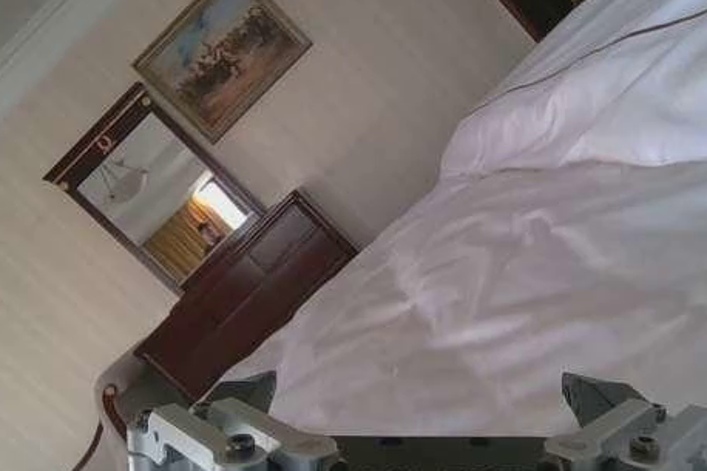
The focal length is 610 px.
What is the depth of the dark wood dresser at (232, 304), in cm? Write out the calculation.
True span ~ 114.7 cm
Opposite edges: (162, 373), (323, 216)
Span in pixels = sqrt((323 - 162)**2 + (373 - 216)**2) = 225 px
Distance from the camera = focal length * true span / span in pixels = 610 * 114.7 / 225 = 311.0 cm
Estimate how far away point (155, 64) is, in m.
3.322
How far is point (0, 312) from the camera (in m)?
3.403
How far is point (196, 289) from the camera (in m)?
3.053
